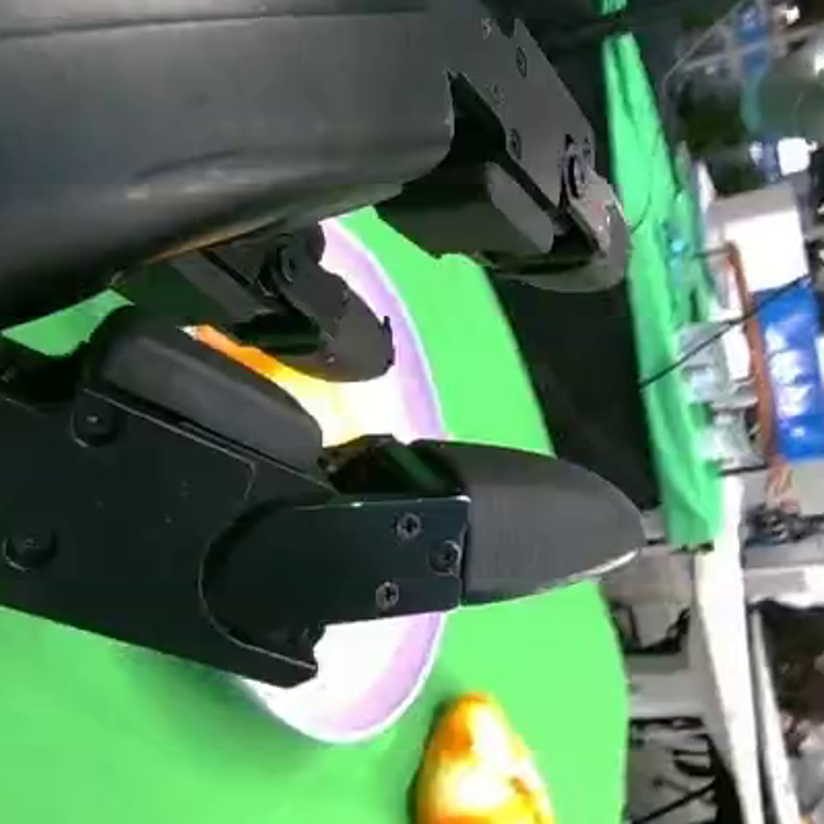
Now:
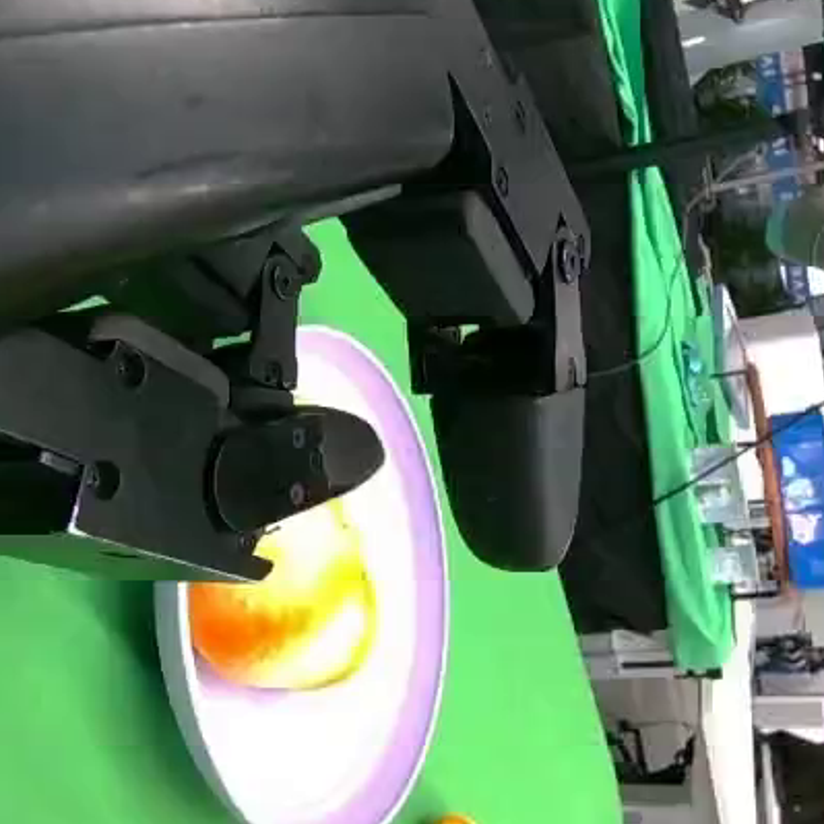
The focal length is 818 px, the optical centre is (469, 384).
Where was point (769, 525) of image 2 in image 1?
[756, 401]
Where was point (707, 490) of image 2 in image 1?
[693, 370]
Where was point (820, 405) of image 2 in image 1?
[801, 279]
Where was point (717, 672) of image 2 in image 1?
[709, 545]
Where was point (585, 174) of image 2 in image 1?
[557, 45]
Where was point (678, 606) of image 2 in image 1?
[670, 484]
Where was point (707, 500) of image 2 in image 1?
[694, 380]
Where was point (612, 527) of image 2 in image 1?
[601, 412]
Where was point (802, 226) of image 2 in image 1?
[778, 96]
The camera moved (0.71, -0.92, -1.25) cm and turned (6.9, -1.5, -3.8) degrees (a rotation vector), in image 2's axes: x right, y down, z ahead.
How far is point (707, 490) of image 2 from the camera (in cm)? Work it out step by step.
Same point in image 1: (693, 370)
Lens distortion: small
Corrected for the turn = (693, 370) rotated by (-6.9, 1.5, 3.8) degrees = (715, 485)
Disparity in x = 715 − 707 = 8 px, too small to triangulate
Depth ≈ 100.2 cm
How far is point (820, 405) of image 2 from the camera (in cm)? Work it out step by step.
Same point in image 1: (801, 279)
Lens distortion: small
Corrected for the turn = (801, 279) rotated by (-6.9, 1.5, 3.8) degrees = (827, 400)
Disparity in x = 827 − 820 = 7 px, too small to triangulate
Depth ≈ 101.5 cm
